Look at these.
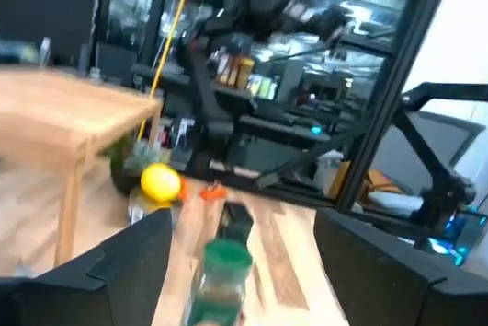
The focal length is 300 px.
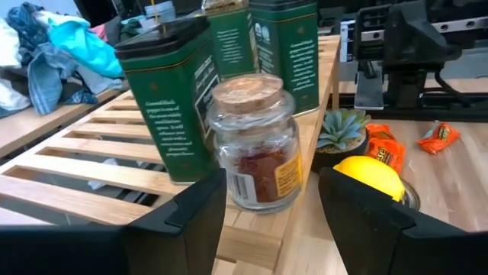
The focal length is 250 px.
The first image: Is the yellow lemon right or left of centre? Left
